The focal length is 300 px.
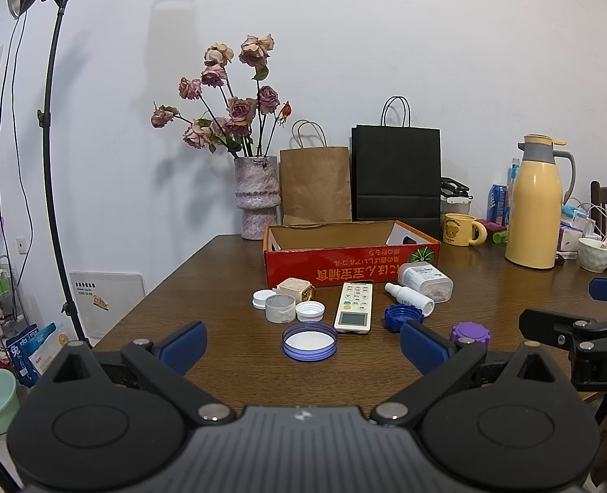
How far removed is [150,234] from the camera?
3.343ft

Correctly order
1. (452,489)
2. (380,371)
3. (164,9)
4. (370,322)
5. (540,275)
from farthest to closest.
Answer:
(164,9) > (540,275) > (370,322) > (380,371) > (452,489)

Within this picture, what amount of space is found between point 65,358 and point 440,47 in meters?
1.16

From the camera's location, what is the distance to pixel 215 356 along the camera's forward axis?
0.34 meters

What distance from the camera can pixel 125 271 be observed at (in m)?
1.06

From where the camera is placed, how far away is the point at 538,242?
0.55 metres

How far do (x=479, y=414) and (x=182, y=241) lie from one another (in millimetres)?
1080

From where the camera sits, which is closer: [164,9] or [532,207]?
[532,207]

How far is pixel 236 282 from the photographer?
57.3 cm

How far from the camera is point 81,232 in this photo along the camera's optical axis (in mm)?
1027

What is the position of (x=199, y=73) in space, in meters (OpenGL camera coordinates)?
(-0.351, 0.582, -0.862)

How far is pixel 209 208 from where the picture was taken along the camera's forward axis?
987 millimetres

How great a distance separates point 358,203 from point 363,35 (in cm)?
57.1

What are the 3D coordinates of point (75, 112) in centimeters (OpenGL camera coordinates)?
(-93.7, 55.0, -89.1)

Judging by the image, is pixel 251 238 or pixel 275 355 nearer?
pixel 275 355

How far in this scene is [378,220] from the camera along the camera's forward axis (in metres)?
0.85

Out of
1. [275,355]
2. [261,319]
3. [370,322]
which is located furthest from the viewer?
[261,319]

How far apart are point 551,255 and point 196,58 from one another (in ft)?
3.97

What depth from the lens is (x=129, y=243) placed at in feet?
3.39

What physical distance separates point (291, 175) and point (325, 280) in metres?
0.46

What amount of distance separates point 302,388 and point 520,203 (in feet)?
2.11

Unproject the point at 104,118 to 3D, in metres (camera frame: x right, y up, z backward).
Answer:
(-0.759, 0.488, -0.902)

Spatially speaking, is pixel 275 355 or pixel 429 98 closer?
pixel 275 355
